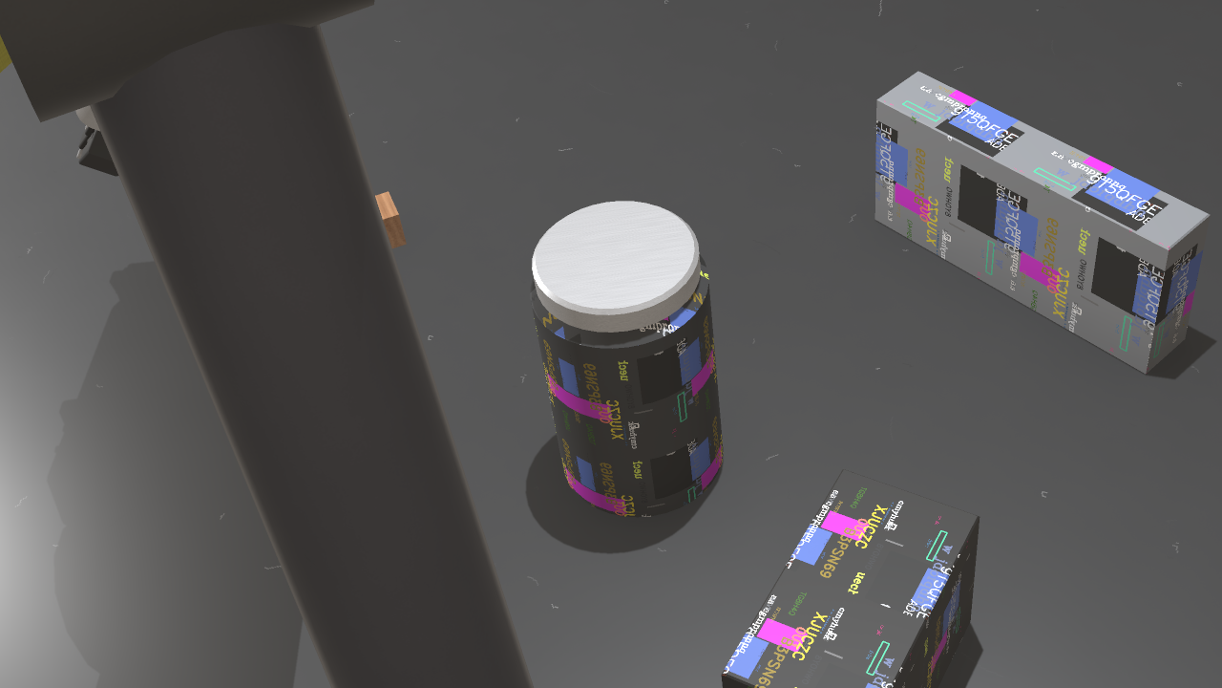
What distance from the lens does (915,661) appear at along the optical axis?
2.236ft

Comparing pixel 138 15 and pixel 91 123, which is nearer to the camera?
pixel 138 15

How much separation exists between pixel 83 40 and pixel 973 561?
48.8 cm

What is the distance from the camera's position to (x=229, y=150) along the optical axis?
1.314 ft

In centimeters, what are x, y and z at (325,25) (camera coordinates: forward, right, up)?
(118.8, -20.9, 23.3)

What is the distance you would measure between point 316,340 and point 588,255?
1.098 ft

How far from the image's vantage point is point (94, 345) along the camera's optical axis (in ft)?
3.184

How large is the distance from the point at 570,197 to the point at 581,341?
29.2 centimetres

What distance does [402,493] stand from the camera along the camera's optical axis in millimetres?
464

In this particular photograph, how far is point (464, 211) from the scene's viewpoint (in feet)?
3.353

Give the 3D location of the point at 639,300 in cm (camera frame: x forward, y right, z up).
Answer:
(73.2, 1.3, 2.0)

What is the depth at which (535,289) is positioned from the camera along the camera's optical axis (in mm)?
770

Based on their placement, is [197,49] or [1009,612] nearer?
[197,49]

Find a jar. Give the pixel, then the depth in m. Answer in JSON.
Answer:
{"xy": [629, 356], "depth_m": 0.745}

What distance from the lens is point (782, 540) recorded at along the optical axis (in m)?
0.815

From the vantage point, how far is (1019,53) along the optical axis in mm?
1077

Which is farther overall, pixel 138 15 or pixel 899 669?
pixel 899 669

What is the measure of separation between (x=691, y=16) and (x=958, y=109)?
301 mm
